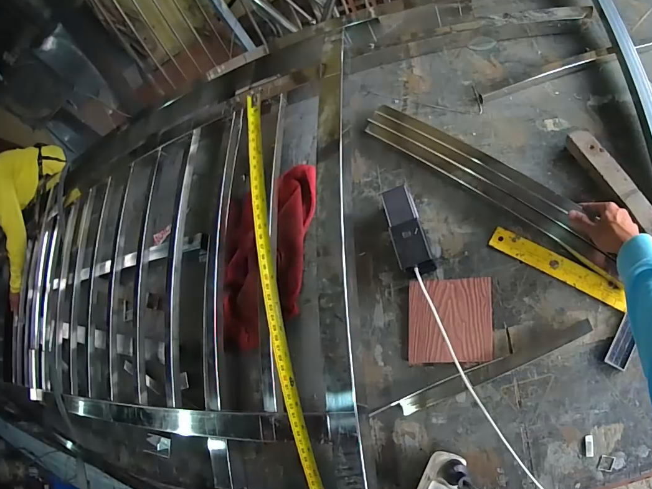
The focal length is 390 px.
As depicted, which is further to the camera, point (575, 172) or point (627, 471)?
point (575, 172)

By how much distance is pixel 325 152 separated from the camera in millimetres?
687

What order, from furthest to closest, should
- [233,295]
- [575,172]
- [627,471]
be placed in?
[233,295], [575,172], [627,471]

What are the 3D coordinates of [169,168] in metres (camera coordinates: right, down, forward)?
(-0.512, -0.240, 1.139)

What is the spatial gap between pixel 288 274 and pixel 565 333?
0.521m

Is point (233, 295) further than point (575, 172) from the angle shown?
Yes

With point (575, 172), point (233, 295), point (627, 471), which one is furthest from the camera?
point (233, 295)

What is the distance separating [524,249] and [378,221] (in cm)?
28.2

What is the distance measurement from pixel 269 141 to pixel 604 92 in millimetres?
719

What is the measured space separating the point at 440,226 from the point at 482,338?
216 millimetres

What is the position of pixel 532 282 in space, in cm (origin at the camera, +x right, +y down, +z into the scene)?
(33.7, 6.1, 56.4)

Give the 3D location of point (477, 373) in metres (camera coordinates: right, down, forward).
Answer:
(0.228, 0.200, 0.536)

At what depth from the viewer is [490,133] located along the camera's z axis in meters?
0.686

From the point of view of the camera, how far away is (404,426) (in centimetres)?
57.8

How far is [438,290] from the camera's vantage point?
24.51 inches

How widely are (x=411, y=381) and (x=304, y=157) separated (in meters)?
0.542

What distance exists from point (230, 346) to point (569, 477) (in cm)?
68.7

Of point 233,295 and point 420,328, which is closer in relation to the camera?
point 420,328

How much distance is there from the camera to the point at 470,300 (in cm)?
59.2

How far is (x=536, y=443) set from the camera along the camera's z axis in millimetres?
475

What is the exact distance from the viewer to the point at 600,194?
0.549m

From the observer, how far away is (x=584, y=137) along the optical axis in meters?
0.568

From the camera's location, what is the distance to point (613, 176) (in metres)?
0.513
